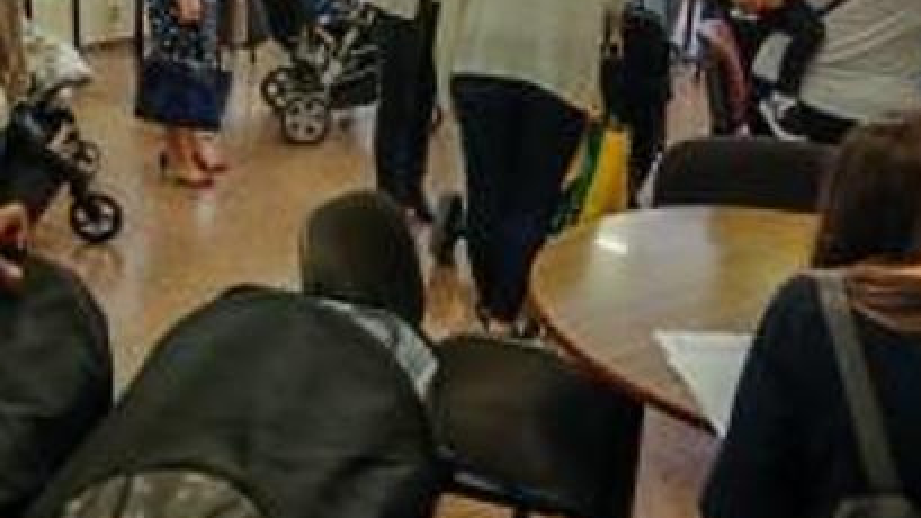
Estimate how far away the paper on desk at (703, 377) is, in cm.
158.1
